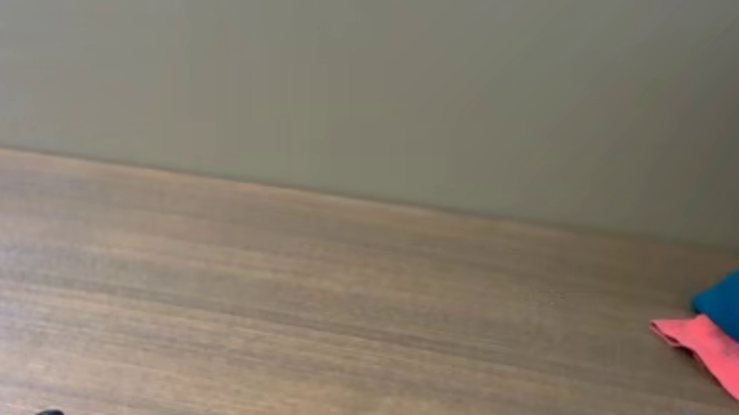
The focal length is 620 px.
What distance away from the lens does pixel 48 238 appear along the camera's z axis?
19.61 inches

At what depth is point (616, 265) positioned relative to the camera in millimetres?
540

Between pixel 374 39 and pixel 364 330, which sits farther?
pixel 374 39

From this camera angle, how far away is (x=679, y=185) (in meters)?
0.560

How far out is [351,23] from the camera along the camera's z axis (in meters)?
0.543

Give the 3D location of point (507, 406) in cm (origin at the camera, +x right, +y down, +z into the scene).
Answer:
(8.3, 12.0, 36.7)

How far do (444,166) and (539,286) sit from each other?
152 millimetres

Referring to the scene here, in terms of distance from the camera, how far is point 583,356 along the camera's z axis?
419 millimetres

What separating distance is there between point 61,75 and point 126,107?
6.9cm

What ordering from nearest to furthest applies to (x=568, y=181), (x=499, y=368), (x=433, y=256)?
(x=499, y=368), (x=433, y=256), (x=568, y=181)

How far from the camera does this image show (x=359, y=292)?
466mm

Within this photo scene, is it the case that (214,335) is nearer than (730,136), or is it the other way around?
(214,335)

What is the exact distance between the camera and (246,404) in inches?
13.81

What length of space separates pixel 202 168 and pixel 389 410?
1.188 ft

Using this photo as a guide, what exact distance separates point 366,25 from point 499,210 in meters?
0.214

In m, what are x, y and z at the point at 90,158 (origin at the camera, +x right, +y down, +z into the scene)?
(-0.287, -0.050, 0.644)

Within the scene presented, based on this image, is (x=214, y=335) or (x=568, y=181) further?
(x=568, y=181)

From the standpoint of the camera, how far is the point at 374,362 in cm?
39.3

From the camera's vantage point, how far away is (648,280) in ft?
1.709

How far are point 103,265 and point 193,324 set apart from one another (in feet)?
0.349

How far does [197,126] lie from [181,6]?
113 mm

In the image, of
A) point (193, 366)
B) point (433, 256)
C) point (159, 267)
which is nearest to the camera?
point (193, 366)

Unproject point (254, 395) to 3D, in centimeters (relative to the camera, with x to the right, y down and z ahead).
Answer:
(-6.6, 10.9, 35.7)
